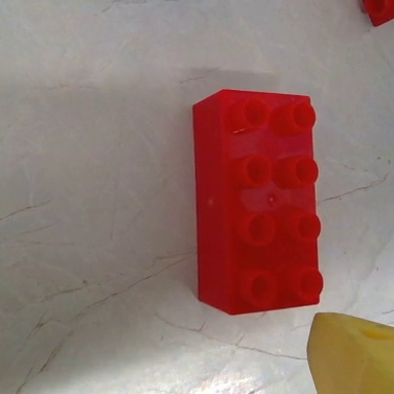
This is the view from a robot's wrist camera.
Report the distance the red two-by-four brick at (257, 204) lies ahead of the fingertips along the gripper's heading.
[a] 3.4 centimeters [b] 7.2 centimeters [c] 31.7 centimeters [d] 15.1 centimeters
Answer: a
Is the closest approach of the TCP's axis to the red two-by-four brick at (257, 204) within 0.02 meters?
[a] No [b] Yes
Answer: a
